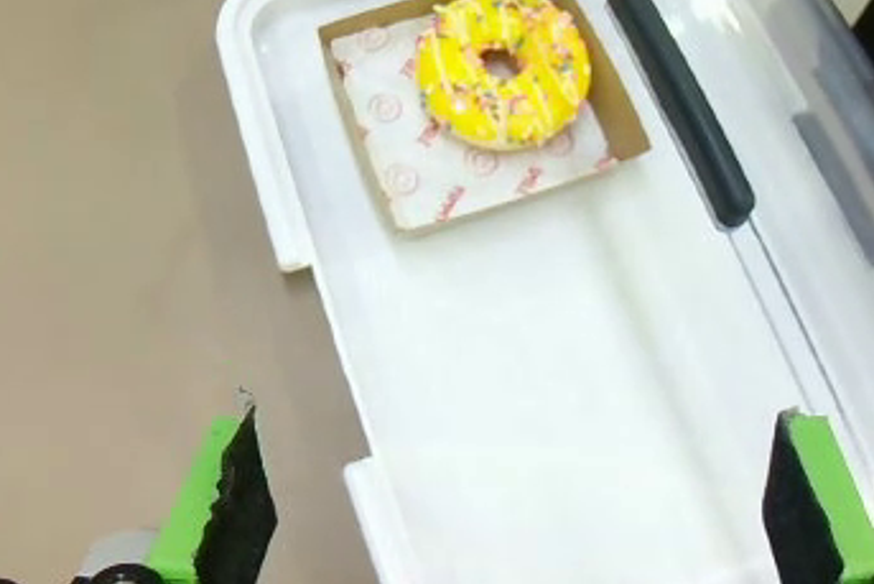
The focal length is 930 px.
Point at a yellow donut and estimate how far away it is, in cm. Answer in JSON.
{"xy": [500, 110], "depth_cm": 48.0}
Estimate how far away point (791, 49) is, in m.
0.342
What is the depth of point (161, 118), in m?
0.494
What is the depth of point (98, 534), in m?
0.393
